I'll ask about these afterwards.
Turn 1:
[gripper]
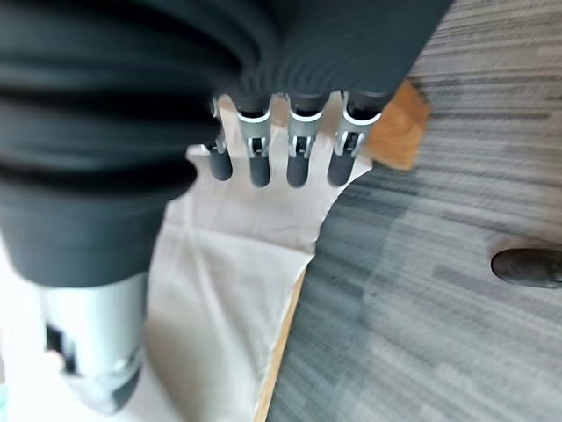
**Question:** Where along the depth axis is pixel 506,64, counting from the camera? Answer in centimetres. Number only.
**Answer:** 49.9

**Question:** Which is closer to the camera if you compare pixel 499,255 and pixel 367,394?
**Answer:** pixel 499,255

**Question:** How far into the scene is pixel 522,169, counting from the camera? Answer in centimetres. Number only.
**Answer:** 48.2

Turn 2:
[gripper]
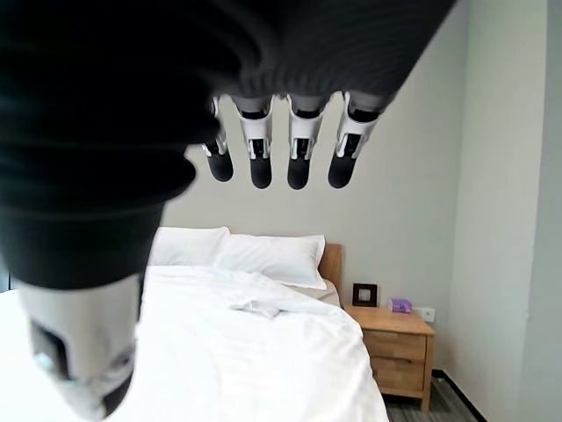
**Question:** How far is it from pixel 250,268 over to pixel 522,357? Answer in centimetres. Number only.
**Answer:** 103.6

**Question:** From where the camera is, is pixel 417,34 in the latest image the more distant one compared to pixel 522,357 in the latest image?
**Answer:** No.

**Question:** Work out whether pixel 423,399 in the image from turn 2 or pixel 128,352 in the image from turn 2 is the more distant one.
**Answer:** pixel 423,399 in the image from turn 2

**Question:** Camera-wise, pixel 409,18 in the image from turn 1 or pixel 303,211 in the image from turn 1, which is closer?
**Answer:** pixel 409,18 in the image from turn 1

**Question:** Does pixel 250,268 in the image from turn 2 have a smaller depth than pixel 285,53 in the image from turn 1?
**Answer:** No.

